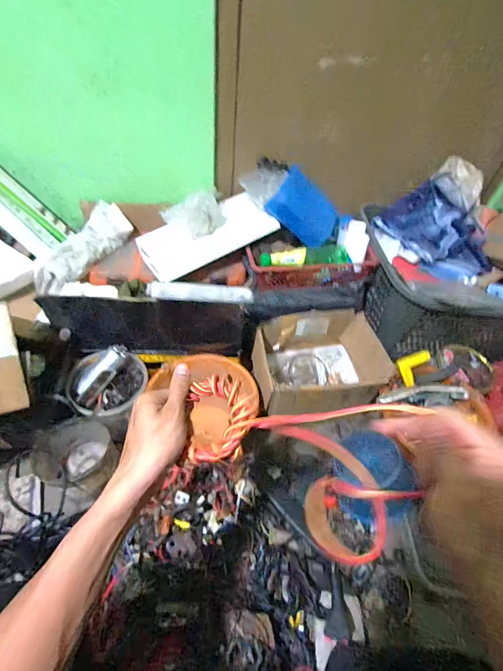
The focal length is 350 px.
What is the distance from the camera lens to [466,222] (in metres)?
0.958

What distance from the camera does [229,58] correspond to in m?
0.740

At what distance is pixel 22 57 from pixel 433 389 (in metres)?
1.143

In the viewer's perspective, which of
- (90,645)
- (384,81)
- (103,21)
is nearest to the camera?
(90,645)

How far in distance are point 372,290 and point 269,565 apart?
705mm

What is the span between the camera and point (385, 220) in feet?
3.292

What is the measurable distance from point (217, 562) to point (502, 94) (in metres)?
1.267

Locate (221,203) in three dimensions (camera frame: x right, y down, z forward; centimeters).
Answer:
(-8.1, -35.8, 93.6)

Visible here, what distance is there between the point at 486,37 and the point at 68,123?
97.6cm

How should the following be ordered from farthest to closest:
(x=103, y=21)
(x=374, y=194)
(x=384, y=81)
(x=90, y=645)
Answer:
(x=374, y=194) > (x=384, y=81) > (x=103, y=21) > (x=90, y=645)

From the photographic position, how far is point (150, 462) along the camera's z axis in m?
0.322

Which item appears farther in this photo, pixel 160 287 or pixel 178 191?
pixel 178 191

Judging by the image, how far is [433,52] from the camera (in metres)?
0.796

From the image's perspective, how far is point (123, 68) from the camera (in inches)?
29.45

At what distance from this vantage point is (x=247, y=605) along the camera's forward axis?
0.614 metres

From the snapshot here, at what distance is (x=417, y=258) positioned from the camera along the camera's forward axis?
0.905 m

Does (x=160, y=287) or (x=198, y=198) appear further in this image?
(x=198, y=198)

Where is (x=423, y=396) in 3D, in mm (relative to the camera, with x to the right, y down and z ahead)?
(402, 142, 807)

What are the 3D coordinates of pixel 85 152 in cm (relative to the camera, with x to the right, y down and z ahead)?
(-41.0, -45.3, 85.8)

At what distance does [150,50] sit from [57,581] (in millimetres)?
923

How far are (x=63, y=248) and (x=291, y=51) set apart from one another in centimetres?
68.5

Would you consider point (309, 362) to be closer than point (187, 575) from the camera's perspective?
No

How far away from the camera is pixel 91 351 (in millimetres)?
786
